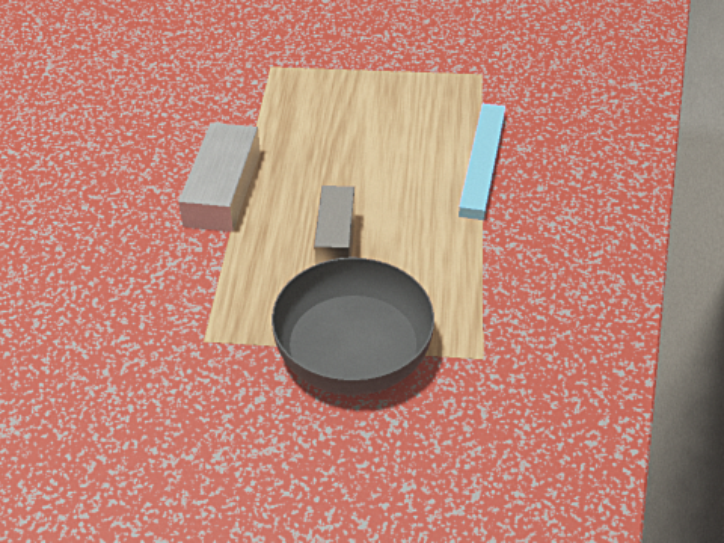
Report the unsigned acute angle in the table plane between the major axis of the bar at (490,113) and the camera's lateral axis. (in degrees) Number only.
78
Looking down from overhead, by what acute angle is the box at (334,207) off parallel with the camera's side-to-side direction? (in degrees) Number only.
87
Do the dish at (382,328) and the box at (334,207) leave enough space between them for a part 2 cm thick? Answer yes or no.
No
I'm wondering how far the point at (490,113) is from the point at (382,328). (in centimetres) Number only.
27
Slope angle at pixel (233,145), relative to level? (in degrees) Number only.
0
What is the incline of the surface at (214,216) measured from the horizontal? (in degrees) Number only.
90
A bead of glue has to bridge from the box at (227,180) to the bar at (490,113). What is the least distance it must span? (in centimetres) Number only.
19
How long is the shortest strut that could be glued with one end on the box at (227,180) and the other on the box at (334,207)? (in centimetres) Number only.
7
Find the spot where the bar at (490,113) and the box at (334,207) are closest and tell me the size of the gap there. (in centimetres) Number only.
9
